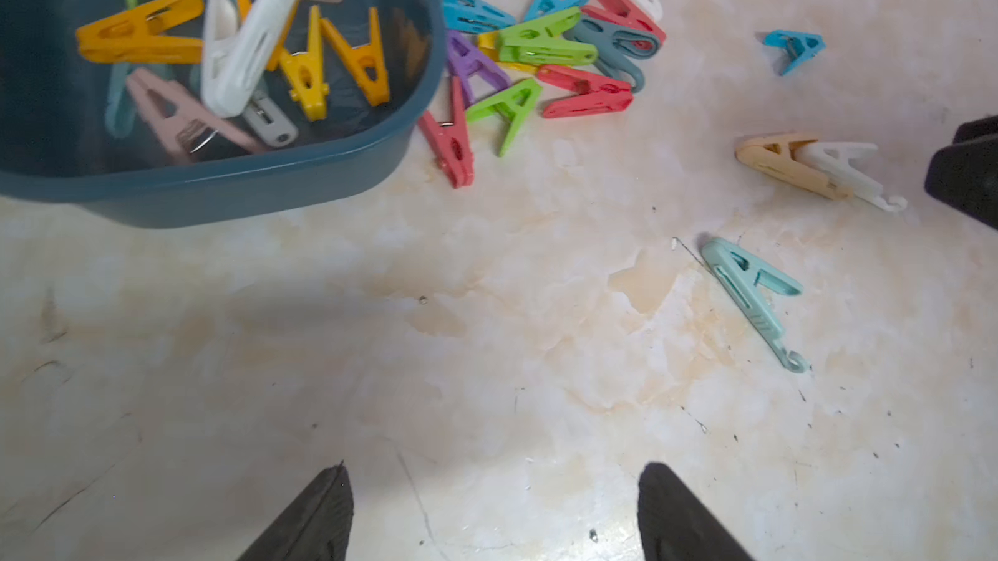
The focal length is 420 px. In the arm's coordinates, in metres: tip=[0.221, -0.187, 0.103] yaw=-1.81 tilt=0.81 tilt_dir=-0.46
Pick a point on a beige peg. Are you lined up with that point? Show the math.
Beige peg: at (782, 163)
Where the gripper would land if it went straight down: (440, 453)
Gap right in the image ≈ 0.202 m
Gap up in the image ≈ 0.147 m
Image right, in the arm's axes = (cos(yaw), sin(yaw)) = (cos(-1.81), sin(-1.81)) = (-0.237, -0.972)
Image up, in the arm's axes = (-sin(yaw), cos(yaw)) = (0.972, -0.237)
Move = gap right * image right + gap up * image up = 0.202 * (-0.237, -0.972) + 0.147 * (0.972, -0.237) = (0.095, -0.231) m
Target = tip + move = (0.221, -0.187) + (0.095, -0.231) = (0.316, -0.418) m
Distance to move = sqrt(0.095^2 + (-0.231)^2) = 0.250 m
Lined up (within 0.02 m)? 0.250 >= 0.02, so no
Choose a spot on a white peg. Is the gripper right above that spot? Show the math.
White peg: at (848, 175)
Where the gripper would land if it went straight down: (440, 453)
Gap right in the image ≈ 0.253 m
Gap up in the image ≈ 0.146 m
Image right, in the arm's axes = (cos(yaw), sin(yaw)) = (cos(-1.81), sin(-1.81)) = (-0.237, -0.972)
Image up, in the arm's axes = (-sin(yaw), cos(yaw)) = (0.972, -0.237)
Move = gap right * image right + gap up * image up = 0.253 * (-0.237, -0.972) + 0.146 * (0.972, -0.237) = (0.082, -0.281) m
Target = tip + move = (0.221, -0.187) + (0.082, -0.281) = (0.303, -0.468) m
Distance to move = sqrt(0.082^2 + (-0.281)^2) = 0.293 m
Lined up (within 0.02 m)? 0.293 >= 0.02, so no
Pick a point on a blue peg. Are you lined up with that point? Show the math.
Blue peg: at (793, 49)
Where the gripper would land if it went straight down: (440, 453)
Gap right in the image ≈ 0.243 m
Gap up in the image ≈ 0.241 m
Image right, in the arm's axes = (cos(yaw), sin(yaw)) = (cos(-1.81), sin(-1.81)) = (-0.237, -0.972)
Image up, in the arm's axes = (-sin(yaw), cos(yaw)) = (0.972, -0.237)
Move = gap right * image right + gap up * image up = 0.243 * (-0.237, -0.972) + 0.241 * (0.972, -0.237) = (0.177, -0.293) m
Target = tip + move = (0.221, -0.187) + (0.177, -0.293) = (0.398, -0.480) m
Distance to move = sqrt(0.177^2 + (-0.293)^2) = 0.342 m
Lined up (within 0.02 m)? 0.342 >= 0.02, so no
